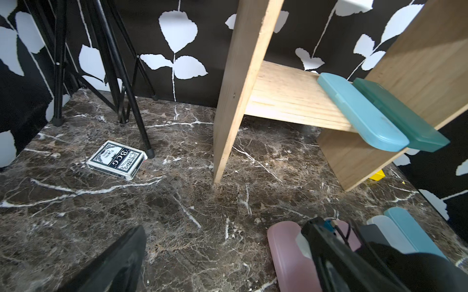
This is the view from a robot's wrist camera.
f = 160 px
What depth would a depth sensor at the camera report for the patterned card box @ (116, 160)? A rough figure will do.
14 inches

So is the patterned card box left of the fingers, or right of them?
left

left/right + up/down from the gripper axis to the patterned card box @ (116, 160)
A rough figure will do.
left: 10 inches, then down: 4 inches

